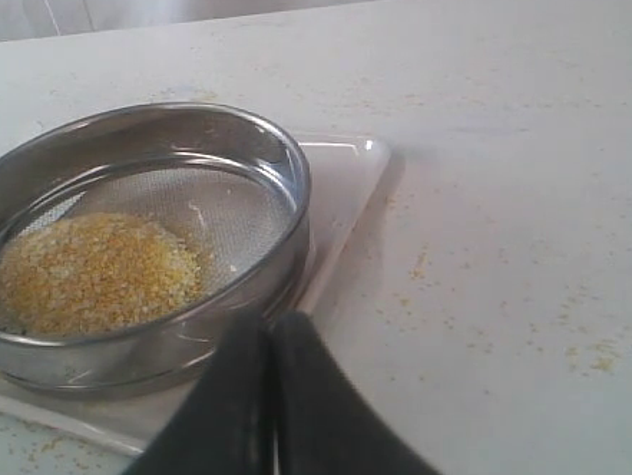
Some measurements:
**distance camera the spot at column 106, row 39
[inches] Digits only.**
28.4

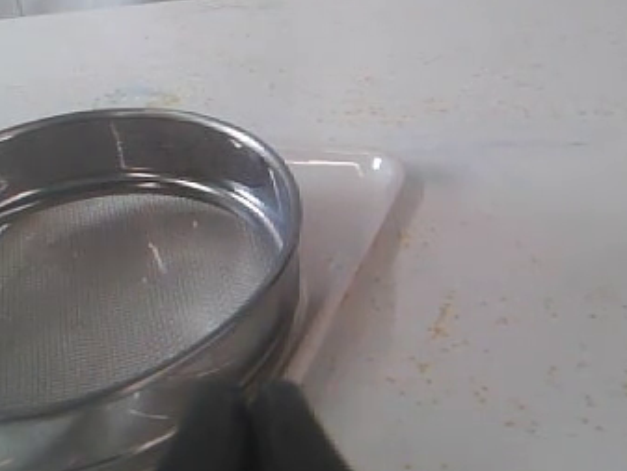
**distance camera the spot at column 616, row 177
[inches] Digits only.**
17.6

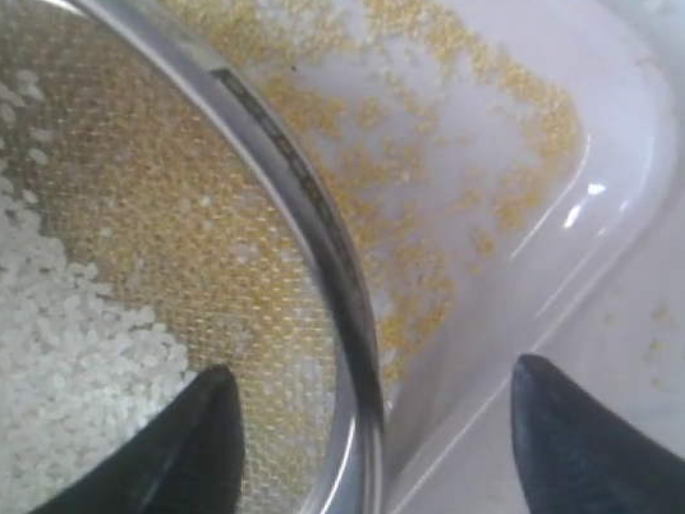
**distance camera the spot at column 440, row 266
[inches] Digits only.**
6.1

